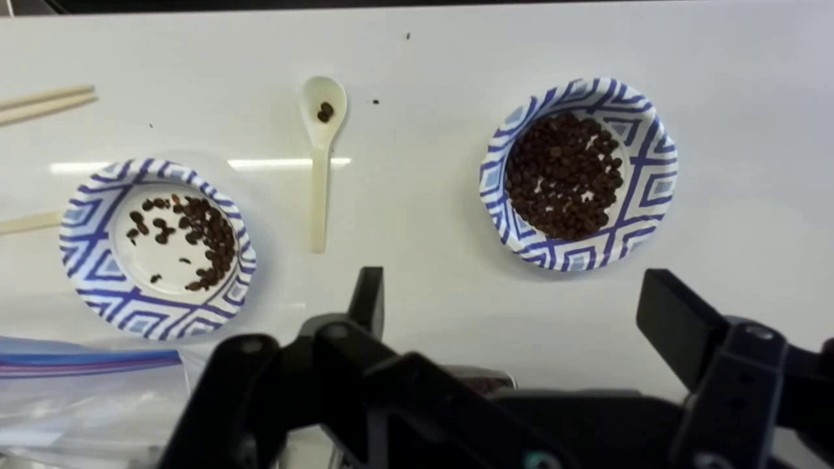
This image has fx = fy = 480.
### Does the bowl seen at (597, 98) measure less than 89 mm from side to side? True or false?
false

### Can you tell how far the spoon seen at (322, 90) is from the camera?
372 mm

